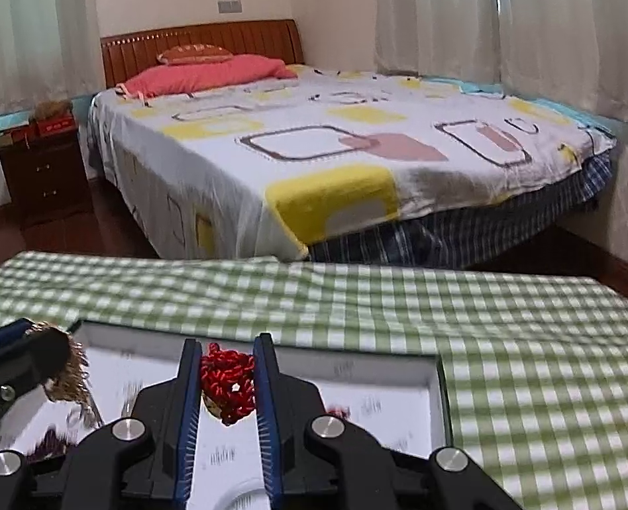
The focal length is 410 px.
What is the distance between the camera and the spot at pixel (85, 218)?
Roughly 73.6 in.
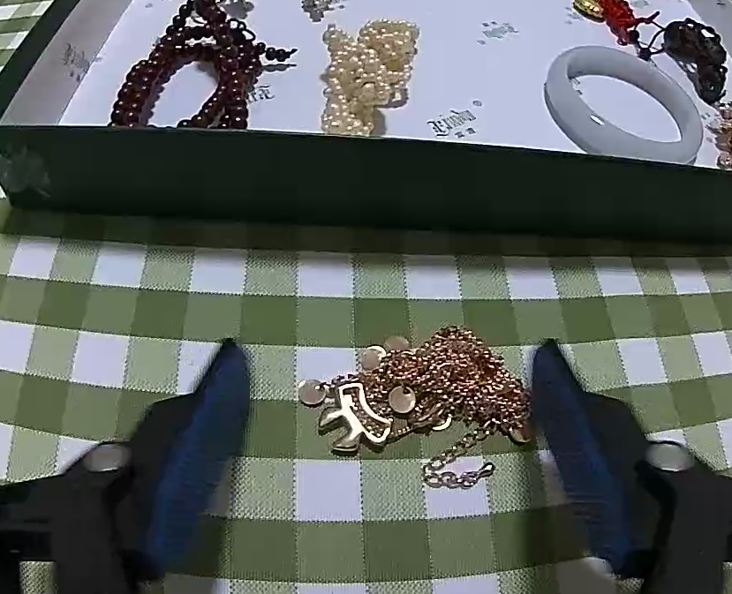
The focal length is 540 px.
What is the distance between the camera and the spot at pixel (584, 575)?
Roughly 4.3 in.
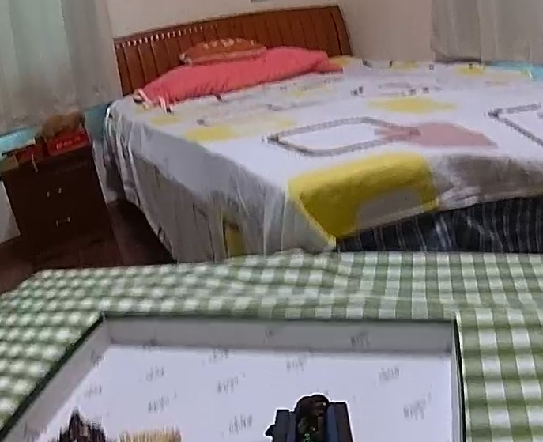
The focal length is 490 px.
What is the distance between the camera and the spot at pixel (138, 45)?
Roughly 95.0 in.
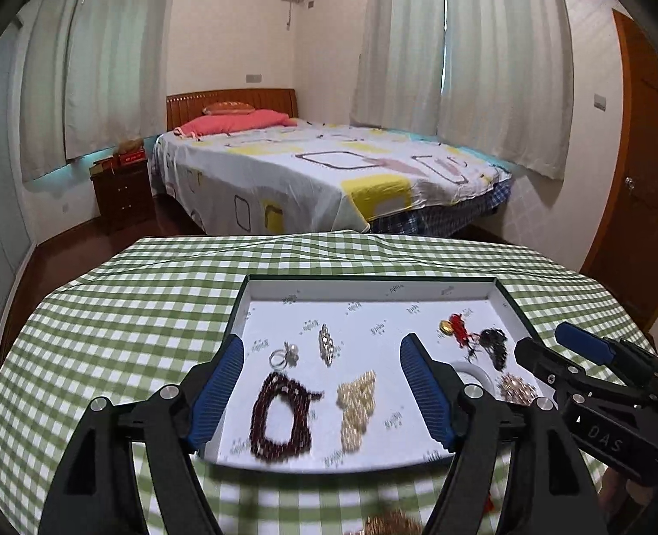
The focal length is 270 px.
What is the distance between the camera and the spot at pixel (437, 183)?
Roughly 29.0 in.
